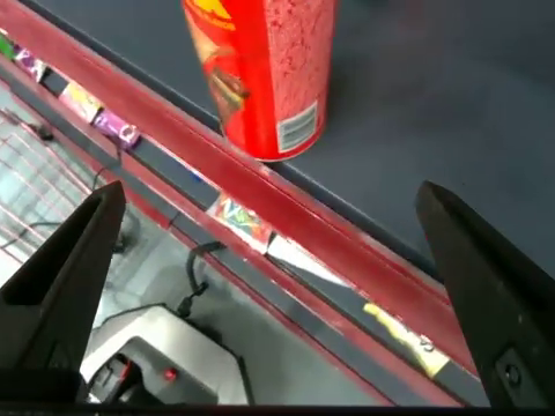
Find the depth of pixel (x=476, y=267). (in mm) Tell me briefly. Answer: Relative to the camera, pixel (x=476, y=267) sits at a depth of 96mm.
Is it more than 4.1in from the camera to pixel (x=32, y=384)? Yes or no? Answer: No
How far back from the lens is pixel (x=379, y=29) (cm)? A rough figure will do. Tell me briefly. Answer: Along the camera's viewing axis, pixel (x=379, y=29) is 27cm out.
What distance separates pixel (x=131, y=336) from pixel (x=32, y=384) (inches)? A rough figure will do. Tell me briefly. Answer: Going straight from pixel (x=131, y=336) to pixel (x=32, y=384) covers 38in.
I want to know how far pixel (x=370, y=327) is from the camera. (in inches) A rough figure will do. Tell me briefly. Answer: Along the camera's viewing axis, pixel (x=370, y=327) is 24in out.
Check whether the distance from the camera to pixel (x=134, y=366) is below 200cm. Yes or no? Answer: Yes
